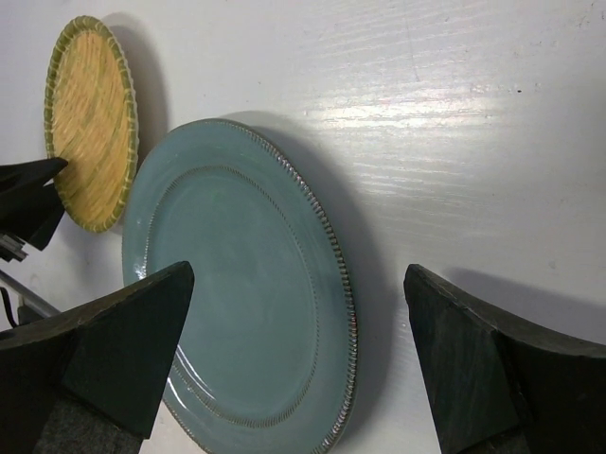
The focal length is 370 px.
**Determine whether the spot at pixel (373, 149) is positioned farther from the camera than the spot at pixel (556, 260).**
Yes

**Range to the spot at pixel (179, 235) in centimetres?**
Around 26 cm.

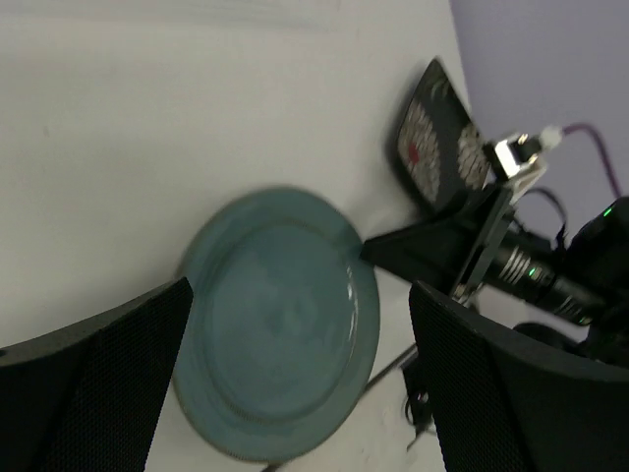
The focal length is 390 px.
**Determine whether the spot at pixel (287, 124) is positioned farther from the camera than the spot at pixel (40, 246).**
Yes

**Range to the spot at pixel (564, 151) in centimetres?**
Around 58 cm.

